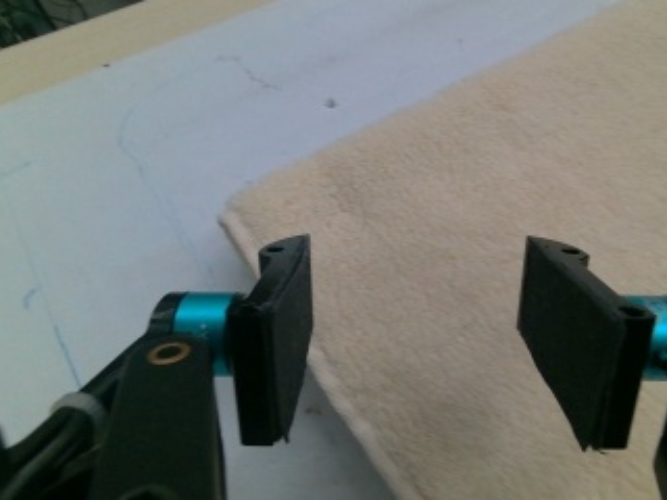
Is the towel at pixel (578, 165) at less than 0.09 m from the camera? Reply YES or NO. NO
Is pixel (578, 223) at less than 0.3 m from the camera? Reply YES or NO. YES
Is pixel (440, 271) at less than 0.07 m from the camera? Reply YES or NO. NO
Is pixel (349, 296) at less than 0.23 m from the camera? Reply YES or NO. YES
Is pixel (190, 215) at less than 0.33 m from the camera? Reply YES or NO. YES
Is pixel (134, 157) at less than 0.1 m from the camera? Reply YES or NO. NO
